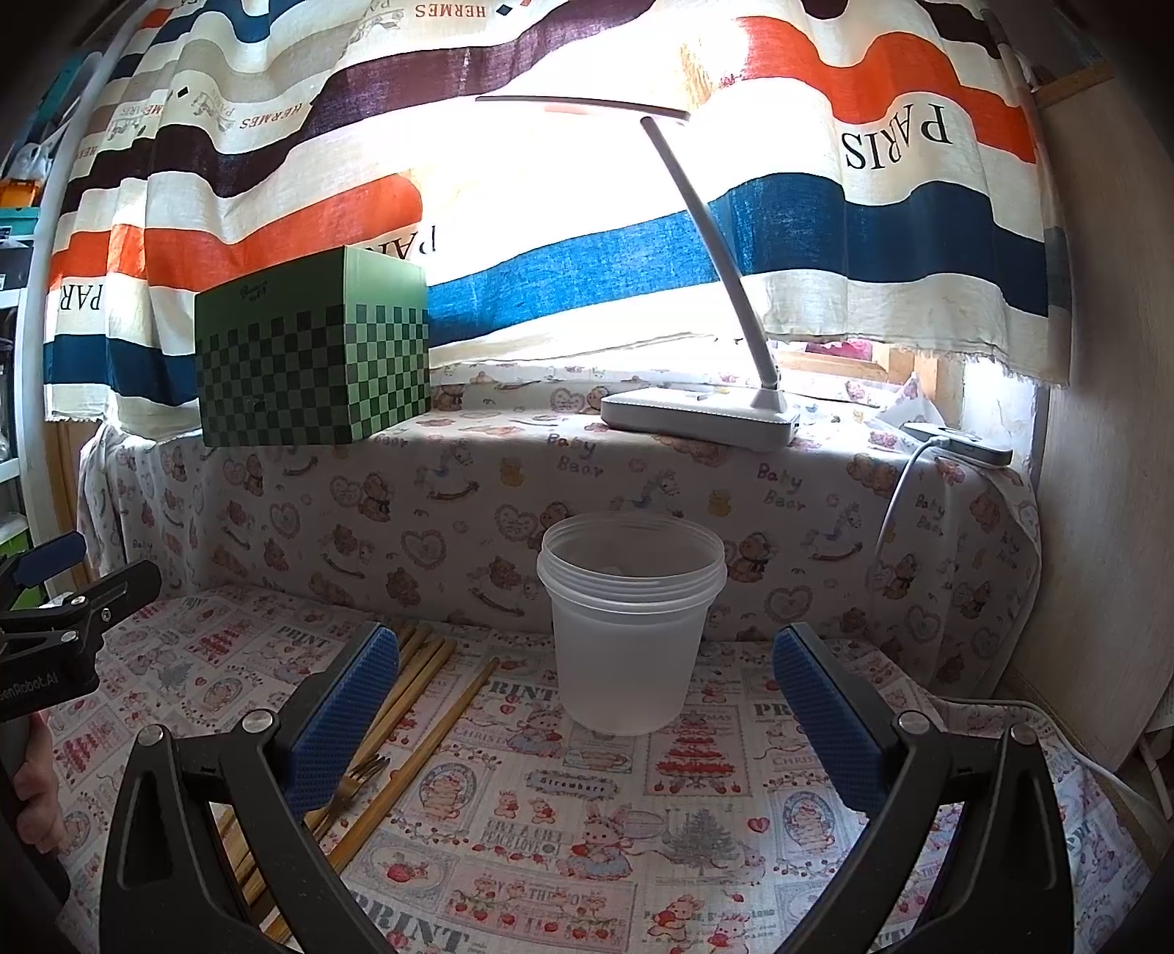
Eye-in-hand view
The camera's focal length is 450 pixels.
The real width of the translucent plastic cup at column 633, row 584 is roughly 0.075m.
Checking the white desk lamp at column 748, row 419 against the chopstick at column 365, row 826, the farther from the camera turns out to be the white desk lamp.
Of the two, the cloth-covered ledge at column 430, row 518 and the translucent plastic cup at column 633, row 584, the farther is the cloth-covered ledge.
